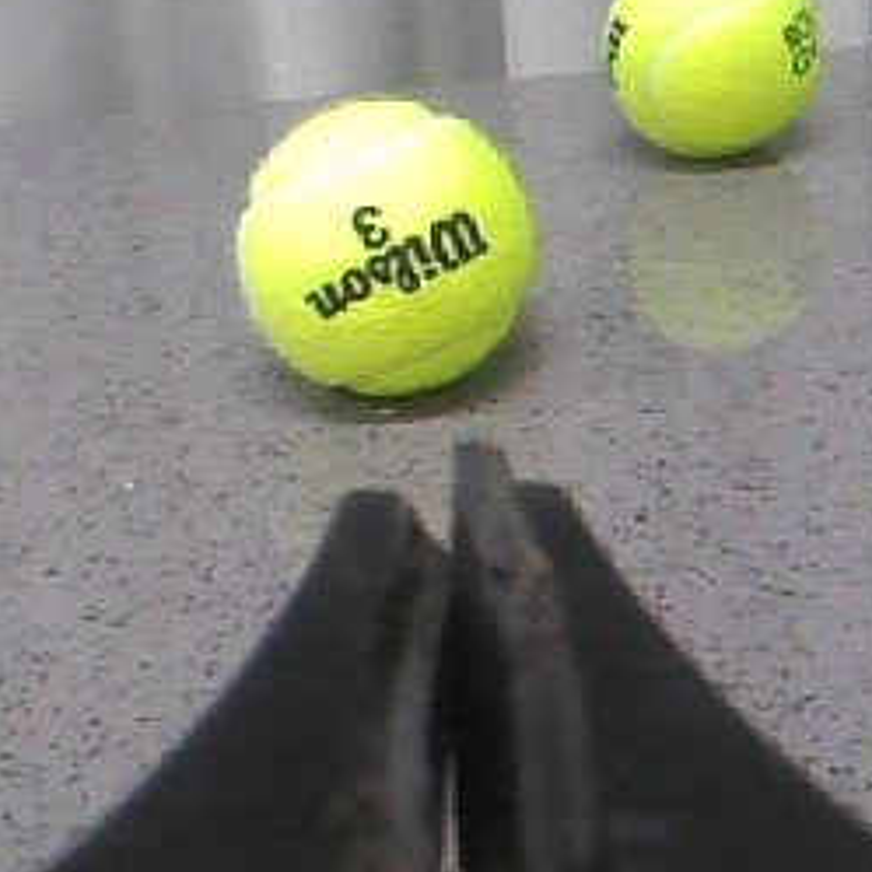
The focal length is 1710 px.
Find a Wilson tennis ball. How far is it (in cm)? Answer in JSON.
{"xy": [390, 250], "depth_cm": 36.5}
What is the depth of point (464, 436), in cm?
37.3
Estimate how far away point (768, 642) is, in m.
0.290
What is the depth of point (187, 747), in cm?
8.3
